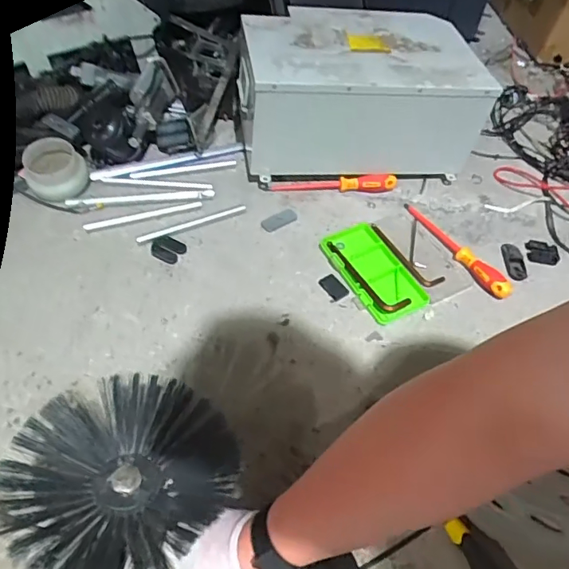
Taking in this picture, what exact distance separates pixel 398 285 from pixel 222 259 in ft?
0.959

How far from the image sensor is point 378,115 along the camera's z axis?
2.962 feet

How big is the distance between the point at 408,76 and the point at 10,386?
768mm

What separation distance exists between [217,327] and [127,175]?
0.363m

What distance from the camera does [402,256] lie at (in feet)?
2.842

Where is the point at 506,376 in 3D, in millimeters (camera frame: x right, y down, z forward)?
(143, 59, 322)

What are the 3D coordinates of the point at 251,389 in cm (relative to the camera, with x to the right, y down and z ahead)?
(-4.5, 14.1, 67.3)

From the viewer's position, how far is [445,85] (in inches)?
32.86

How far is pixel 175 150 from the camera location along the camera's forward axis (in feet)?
3.191

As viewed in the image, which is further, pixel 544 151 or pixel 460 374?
pixel 544 151

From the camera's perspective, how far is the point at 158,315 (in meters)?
0.742

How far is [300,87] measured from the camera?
30.86 inches

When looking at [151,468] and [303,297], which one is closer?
[151,468]

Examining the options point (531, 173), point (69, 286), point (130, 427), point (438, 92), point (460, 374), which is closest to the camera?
point (460, 374)

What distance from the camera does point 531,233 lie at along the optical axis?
0.942 metres

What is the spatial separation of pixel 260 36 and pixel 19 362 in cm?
64.1

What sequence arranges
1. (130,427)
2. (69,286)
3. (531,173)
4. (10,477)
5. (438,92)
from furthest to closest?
(531,173) > (438,92) > (69,286) > (130,427) > (10,477)

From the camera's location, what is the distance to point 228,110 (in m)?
1.017

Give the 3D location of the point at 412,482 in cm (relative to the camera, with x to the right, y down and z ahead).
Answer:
(8.8, 13.6, 34.3)

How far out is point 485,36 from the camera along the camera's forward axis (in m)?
1.388

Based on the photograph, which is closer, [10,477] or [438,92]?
[10,477]

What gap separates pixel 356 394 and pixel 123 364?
324 millimetres

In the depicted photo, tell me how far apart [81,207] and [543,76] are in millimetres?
1187
